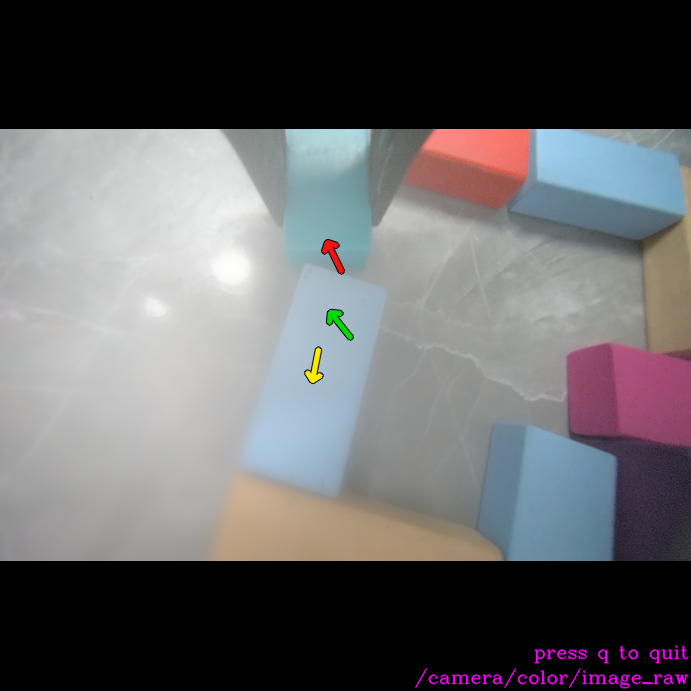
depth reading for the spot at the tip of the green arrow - 74mm.
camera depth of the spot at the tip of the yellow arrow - 69mm.
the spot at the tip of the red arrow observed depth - 78mm.
